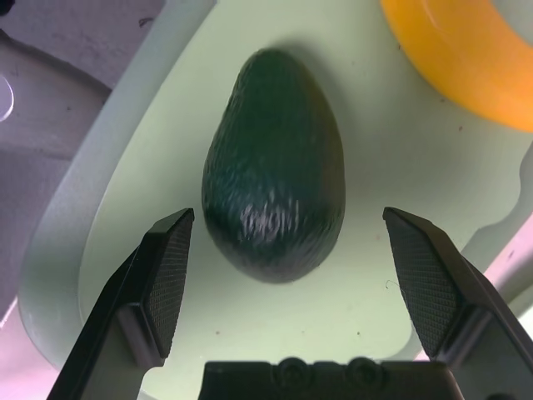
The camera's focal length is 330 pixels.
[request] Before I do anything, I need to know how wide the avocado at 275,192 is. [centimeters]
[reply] 5.4cm
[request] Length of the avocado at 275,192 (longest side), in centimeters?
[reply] 9.5cm
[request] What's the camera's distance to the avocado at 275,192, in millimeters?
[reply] 111mm
